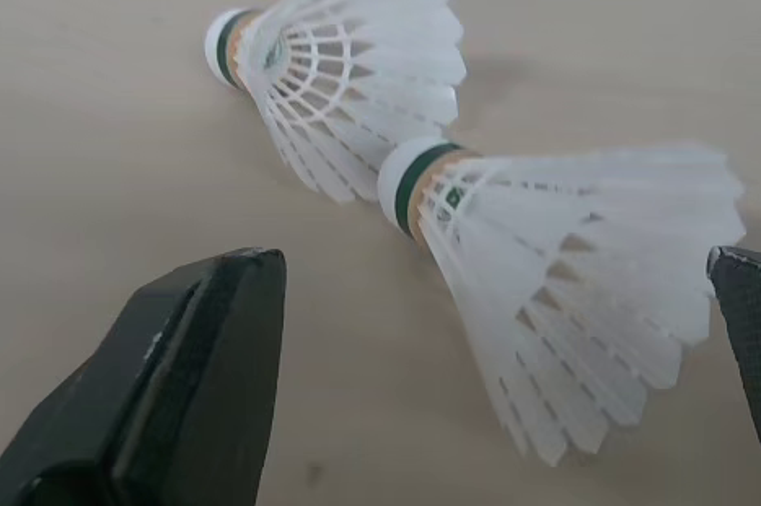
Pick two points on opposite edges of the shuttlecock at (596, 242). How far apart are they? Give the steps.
Actual span ≈ 5.7 cm
Edges: (463, 317), (727, 170)
Span in the image = √((727 − 463)² + (317 − 170)²) = 302 px
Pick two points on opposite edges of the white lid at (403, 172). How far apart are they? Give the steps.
Actual span ≈ 2.0 cm
Edges: (382, 209), (423, 137)
Span in the image = √((423 − 382)² + (209 − 137)²) = 83 px
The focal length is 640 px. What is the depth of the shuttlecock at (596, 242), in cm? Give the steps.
Distance from the camera = focal length × actual span ÷ span in the image = 640 × 5.7 ÷ 302 = 12.1 cm
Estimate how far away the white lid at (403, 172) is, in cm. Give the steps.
Distance from the camera = focal length × actual span ÷ span in the image = 640 × 2.0 ÷ 83 = 15.4 cm
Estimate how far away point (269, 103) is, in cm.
17.2
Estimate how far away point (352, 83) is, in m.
0.172
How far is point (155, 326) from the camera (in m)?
0.067
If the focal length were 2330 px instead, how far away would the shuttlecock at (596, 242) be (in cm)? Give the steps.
Distance from the camera = focal length × actual span ÷ span in the image = 2330 × 5.7 ÷ 302 = 44.0 cm
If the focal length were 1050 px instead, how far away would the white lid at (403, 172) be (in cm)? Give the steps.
Distance from the camera = focal length × actual span ÷ span in the image = 1050 × 2.0 ÷ 83 = 25.3 cm
